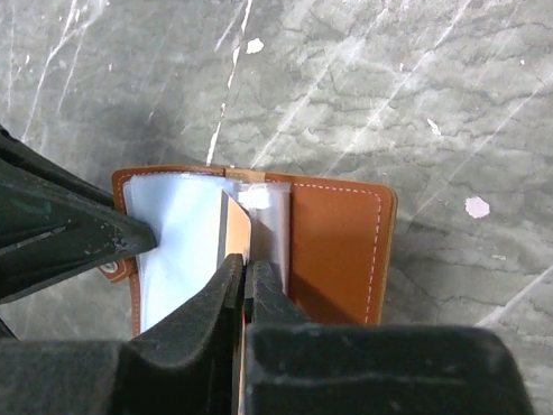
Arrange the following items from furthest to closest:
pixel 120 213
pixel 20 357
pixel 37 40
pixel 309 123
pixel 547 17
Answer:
pixel 37 40 → pixel 120 213 → pixel 309 123 → pixel 547 17 → pixel 20 357

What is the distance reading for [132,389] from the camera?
0.037m

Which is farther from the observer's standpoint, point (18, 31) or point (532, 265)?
point (18, 31)

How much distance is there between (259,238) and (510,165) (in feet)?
0.285

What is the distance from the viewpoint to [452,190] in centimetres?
14.7

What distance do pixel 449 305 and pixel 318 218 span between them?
5.3 centimetres

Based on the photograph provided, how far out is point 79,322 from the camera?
11.27 inches

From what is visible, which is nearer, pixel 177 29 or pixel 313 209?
pixel 313 209

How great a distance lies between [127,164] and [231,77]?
0.087 meters

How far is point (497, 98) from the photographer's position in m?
0.138

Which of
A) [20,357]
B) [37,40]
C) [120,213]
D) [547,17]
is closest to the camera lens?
[20,357]

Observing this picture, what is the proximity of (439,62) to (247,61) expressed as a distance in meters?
0.083

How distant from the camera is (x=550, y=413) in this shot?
13.4 cm

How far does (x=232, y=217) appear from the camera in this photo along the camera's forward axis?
0.177 meters

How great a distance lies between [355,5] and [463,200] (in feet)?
0.267

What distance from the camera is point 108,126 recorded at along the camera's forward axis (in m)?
0.255

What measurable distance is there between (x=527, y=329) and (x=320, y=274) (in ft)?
0.220

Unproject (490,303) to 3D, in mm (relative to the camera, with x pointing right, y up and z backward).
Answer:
(69, -31, -142)

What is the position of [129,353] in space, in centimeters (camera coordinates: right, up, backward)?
(-1.2, -1.2, -3.6)

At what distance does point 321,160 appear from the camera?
17.5cm

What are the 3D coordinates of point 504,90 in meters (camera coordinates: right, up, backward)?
(0.070, 0.036, -0.137)

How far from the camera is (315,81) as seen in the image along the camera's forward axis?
17.5 cm

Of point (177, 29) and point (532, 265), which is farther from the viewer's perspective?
point (177, 29)
